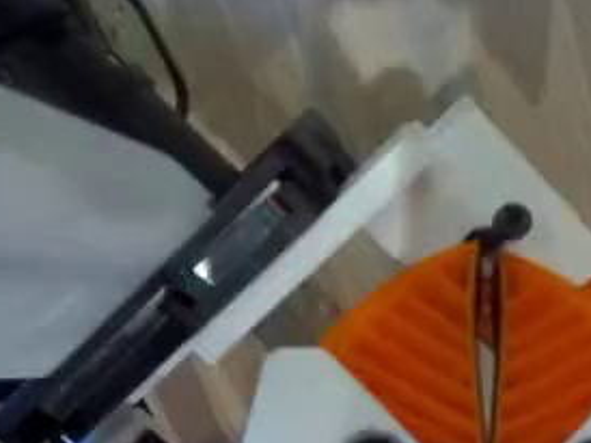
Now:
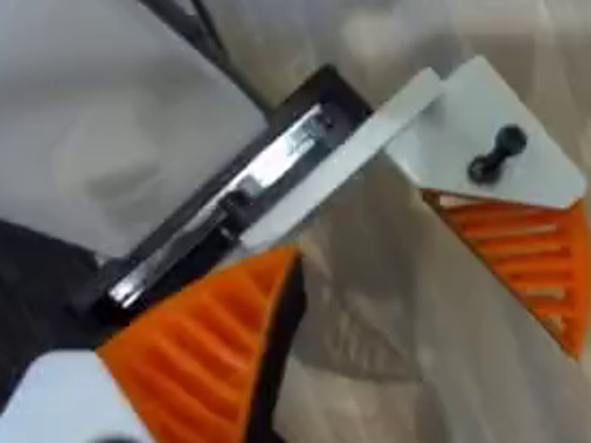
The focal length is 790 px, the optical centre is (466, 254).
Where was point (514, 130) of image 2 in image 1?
[516, 210]
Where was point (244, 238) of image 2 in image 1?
[192, 343]
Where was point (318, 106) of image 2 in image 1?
[276, 184]
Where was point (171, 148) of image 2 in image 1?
[90, 259]
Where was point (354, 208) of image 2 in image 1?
hidden
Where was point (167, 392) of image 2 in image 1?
on the gripper
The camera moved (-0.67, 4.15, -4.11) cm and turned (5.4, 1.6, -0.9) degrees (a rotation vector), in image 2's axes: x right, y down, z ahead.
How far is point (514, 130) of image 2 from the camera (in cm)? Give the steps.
Same point in image 1: (516, 210)
Lens distortion: small
Corrected for the turn = (516, 210) rotated by (-5.4, -1.6, 0.9) degrees = (494, 285)
Disparity in y = 285 - 130 = 155 px
Pixels from centre = 285 - 254 = 31 px
Depth = (focal length · move down - pixels from centre · move ahead) / disparity = (790 · 4.15 - 31 · (-4.11)) / 155 = (3278.5 - (-127.41)) / 155 = 3405.91 / 155 = 22.0 cm
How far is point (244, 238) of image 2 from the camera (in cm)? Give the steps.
Same point in image 1: (192, 343)
Lens distortion: small
Corrected for the turn = (192, 343) rotated by (-5.4, -1.6, 0.9) degrees = (161, 416)
Disparity in y = 416 - 238 = 178 px
Pixels from centre = 416 - 254 = 162 px
Depth = (focal length · move down - pixels from centre · move ahead) / disparity = (790 · 4.15 - 162 · (-4.11)) / 178 = (3278.5 - (-665.82)) / 178 = 3944.32 / 178 = 22.2 cm
